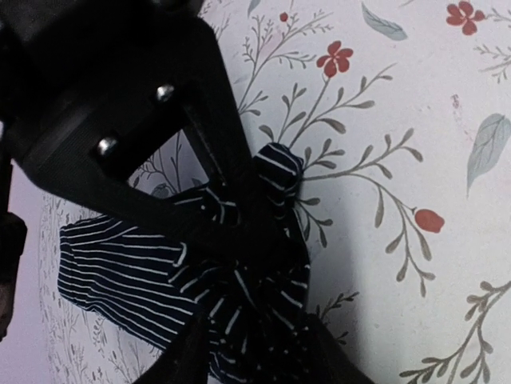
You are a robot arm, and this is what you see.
is the navy cloth @ [123, 272] on the gripper's right side
a) Yes
b) No
Answer: b) No
distance from camera to the navy cloth @ [123, 272]?
a) 103 millimeters
b) 170 millimeters
Answer: b) 170 millimeters
